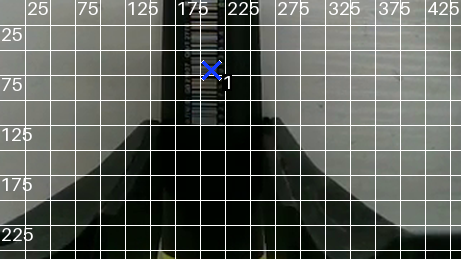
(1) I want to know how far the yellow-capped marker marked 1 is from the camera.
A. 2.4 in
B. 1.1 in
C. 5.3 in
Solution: C.
